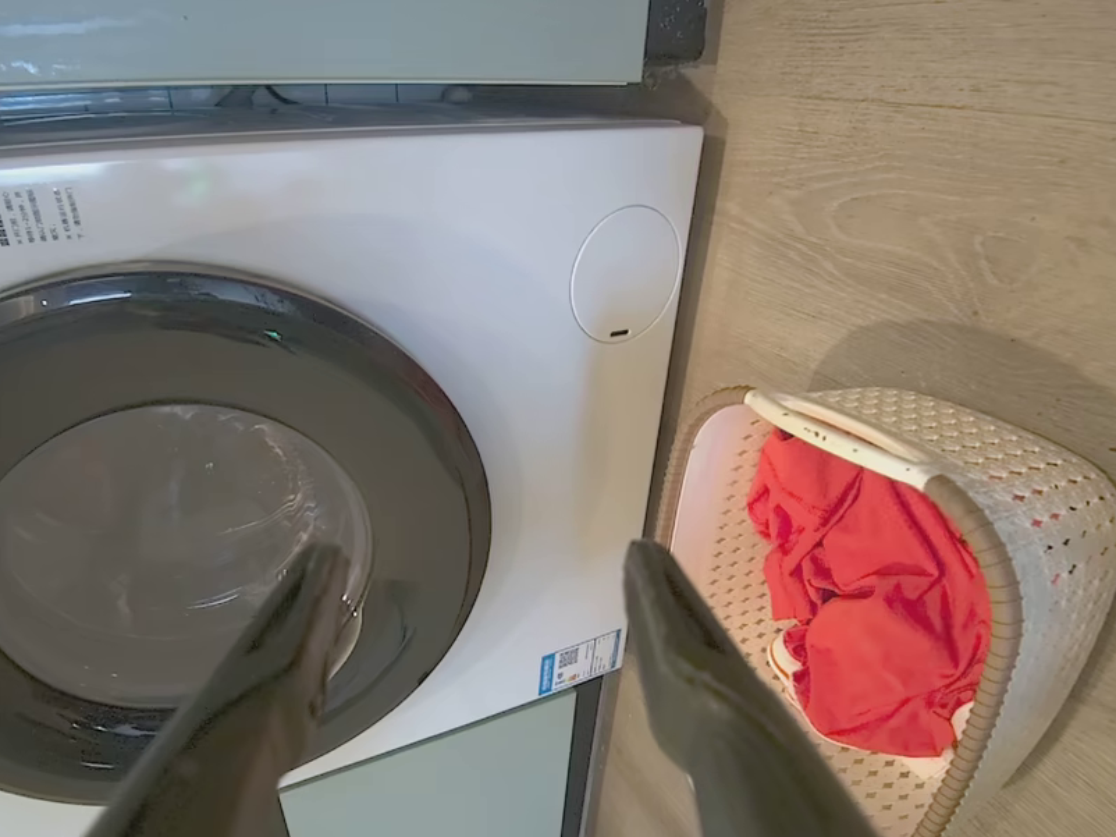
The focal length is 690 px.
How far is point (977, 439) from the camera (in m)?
0.351
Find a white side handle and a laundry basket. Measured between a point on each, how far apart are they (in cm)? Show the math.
White side handle: pixel (792, 414), depth ≈ 35.4 cm
Laundry basket: pixel (1033, 504), depth ≈ 30.8 cm
Difference across the image ≈ 10.2 cm
Depth difference = 35.4 - 30.8 = 4.6 cm
Straight-line distance = √(difference across the image² + depth difference²) = √(10.2² + 4.6²) = 11.2 cm
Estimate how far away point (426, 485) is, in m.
0.557
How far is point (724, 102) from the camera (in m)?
0.569
